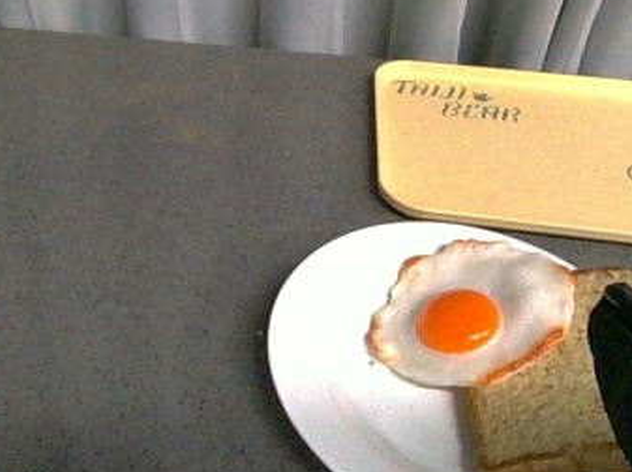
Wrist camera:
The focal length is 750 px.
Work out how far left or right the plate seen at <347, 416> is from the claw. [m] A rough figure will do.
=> right: 0.05
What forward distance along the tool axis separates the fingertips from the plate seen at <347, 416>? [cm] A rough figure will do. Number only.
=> 17
